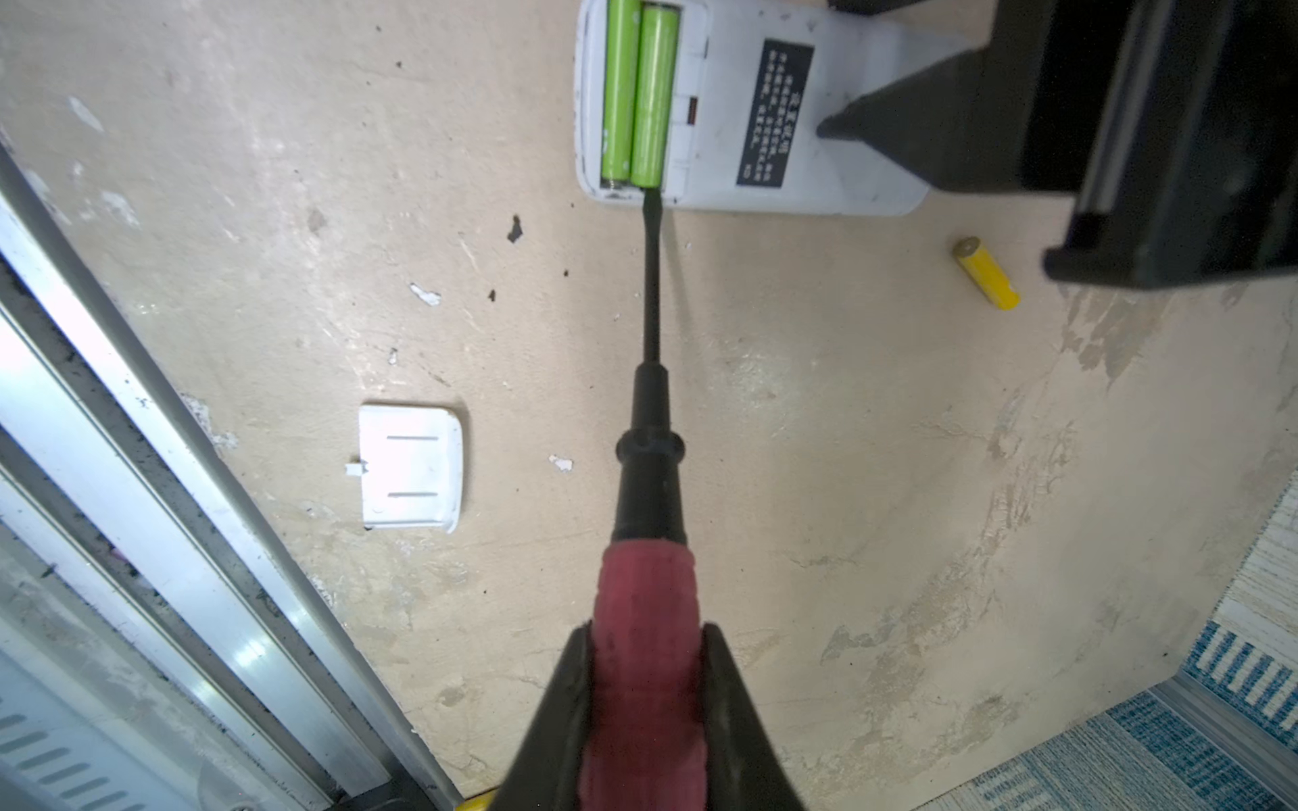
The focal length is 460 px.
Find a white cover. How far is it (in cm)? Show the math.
Pixel: (411, 467)
Edge pixels: (402, 528), (407, 406)
Apparent span = √((407 − 402)² + (528 − 406)²) = 122 px
Real span ≈ 4.9 cm
Distance from the camera = focal length × real span / apparent span = 460 × 4.9 / 122 = 18.5 cm
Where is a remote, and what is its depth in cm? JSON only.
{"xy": [860, 180], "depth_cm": 16.3}
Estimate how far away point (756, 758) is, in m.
0.063
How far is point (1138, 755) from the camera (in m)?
0.519
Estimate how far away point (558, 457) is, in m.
0.194
